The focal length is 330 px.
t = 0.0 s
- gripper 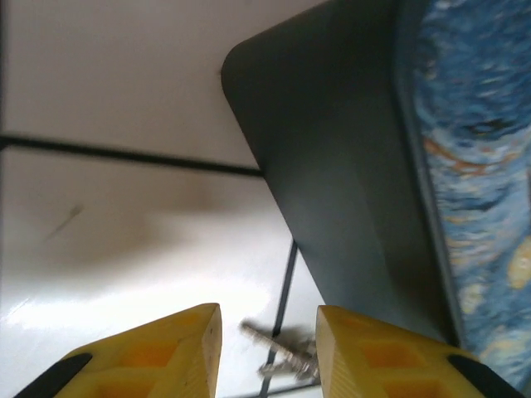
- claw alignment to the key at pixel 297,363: Right by 14 millimetres, down by 61 millimetres.
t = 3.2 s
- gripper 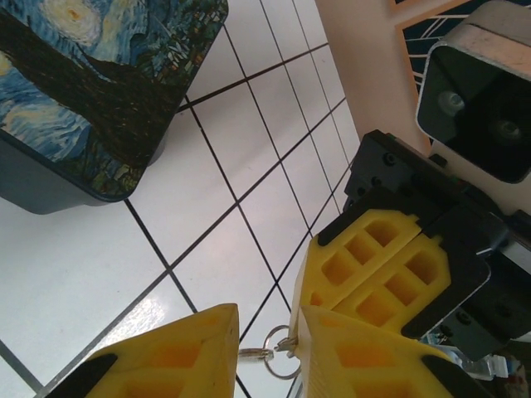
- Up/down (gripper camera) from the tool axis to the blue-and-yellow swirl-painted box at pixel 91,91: Up.
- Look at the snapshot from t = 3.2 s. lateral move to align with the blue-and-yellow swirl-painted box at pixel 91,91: Left by 74 millimetres.
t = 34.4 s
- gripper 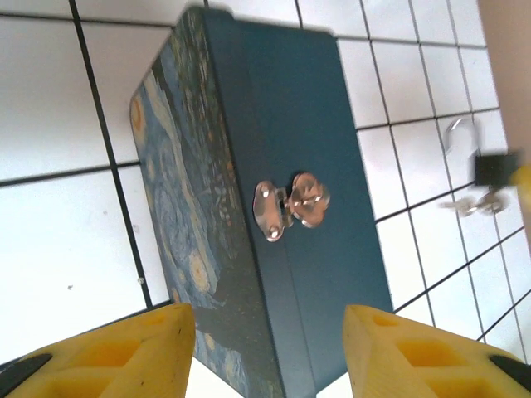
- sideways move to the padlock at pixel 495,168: Right by 174 millimetres.
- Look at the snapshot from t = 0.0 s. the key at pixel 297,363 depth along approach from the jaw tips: 32 millimetres.
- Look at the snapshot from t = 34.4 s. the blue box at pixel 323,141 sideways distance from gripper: Right by 26 millimetres.
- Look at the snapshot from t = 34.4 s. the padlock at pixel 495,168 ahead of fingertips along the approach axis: 165 millimetres.
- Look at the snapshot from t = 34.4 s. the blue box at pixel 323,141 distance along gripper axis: 78 millimetres.
